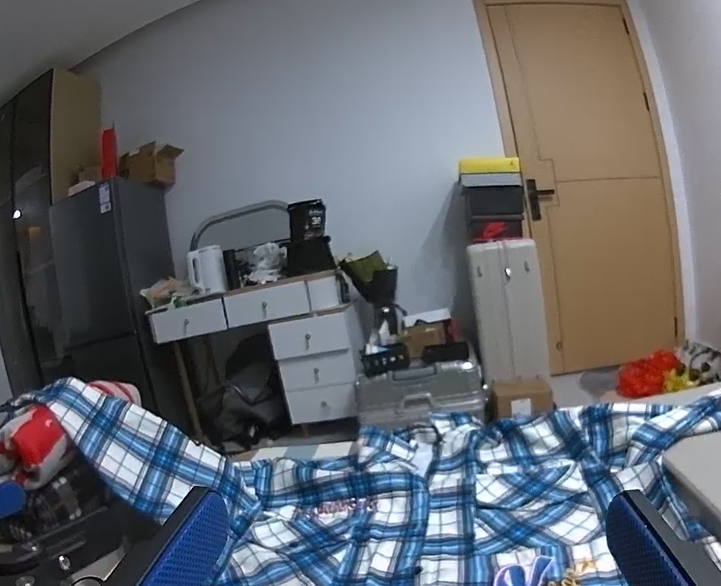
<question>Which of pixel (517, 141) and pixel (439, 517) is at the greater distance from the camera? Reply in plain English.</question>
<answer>As for pixel (517, 141) and pixel (439, 517), the farther away is pixel (517, 141).</answer>
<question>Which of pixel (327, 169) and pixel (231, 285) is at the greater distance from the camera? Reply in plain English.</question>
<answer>As for pixel (327, 169) and pixel (231, 285), the farther away is pixel (327, 169).</answer>
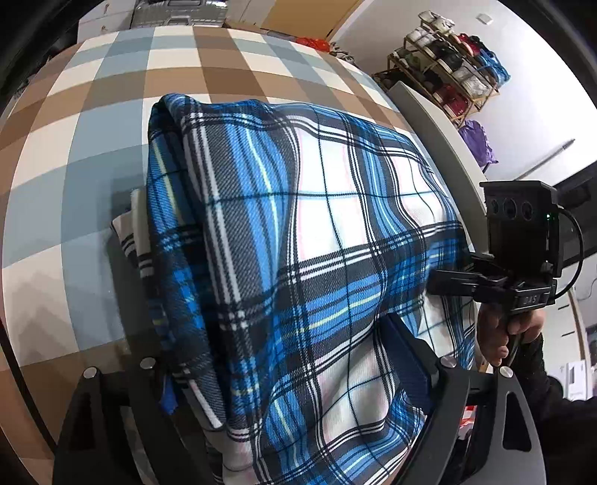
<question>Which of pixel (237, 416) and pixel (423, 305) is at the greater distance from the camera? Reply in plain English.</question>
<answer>As for pixel (237, 416) and pixel (423, 305), the farther away is pixel (423, 305).</answer>
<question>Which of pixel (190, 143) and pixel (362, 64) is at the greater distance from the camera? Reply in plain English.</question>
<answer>As for pixel (190, 143) and pixel (362, 64), the farther away is pixel (362, 64).</answer>
